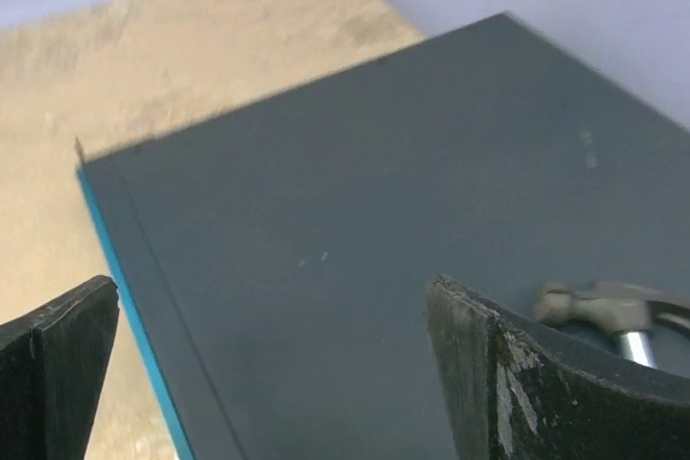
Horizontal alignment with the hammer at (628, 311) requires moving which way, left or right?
Right.
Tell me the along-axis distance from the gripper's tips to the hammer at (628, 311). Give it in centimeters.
1.5 cm.
